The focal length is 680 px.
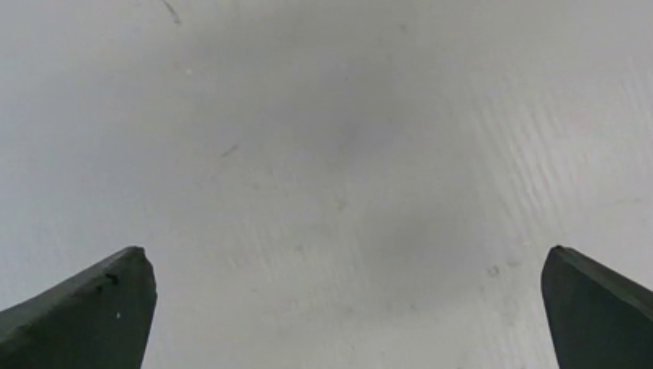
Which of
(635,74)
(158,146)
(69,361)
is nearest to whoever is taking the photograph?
(69,361)

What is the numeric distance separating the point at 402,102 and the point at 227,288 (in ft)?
0.391

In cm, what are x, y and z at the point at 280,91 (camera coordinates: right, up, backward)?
(-2.1, 4.2, -30.9)

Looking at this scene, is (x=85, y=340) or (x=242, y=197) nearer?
(x=85, y=340)

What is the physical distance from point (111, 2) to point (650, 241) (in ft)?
0.881

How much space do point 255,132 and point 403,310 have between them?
10.7 cm

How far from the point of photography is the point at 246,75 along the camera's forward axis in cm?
31.0

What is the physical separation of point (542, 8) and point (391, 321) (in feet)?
0.513

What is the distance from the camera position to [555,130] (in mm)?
296

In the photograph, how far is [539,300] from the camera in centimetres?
30.4

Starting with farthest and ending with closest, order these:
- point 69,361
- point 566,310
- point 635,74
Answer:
point 635,74 > point 566,310 > point 69,361

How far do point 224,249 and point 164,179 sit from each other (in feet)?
0.141

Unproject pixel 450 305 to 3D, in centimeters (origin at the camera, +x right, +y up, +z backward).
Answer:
(5.7, -5.6, -30.9)

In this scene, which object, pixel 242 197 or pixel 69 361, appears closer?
pixel 69 361

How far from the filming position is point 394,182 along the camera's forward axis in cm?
30.7

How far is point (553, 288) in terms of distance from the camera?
0.140m

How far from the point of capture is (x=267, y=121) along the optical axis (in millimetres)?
311

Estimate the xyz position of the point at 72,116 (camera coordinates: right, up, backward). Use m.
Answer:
(-0.119, 0.032, -0.322)

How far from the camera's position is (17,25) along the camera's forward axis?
0.321 m

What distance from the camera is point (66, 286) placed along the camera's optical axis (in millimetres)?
118

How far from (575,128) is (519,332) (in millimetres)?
96

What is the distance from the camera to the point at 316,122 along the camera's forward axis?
308 mm
